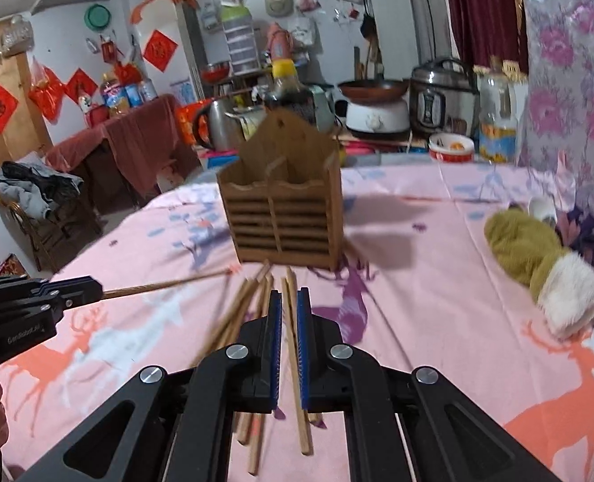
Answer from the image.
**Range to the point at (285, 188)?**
about 30.8 centimetres

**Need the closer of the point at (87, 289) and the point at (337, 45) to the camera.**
the point at (87, 289)

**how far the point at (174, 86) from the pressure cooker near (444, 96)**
about 230.8 centimetres

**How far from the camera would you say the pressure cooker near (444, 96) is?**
about 68.0 centimetres

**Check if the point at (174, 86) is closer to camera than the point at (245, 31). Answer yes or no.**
no

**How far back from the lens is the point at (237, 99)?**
about 199.8 centimetres

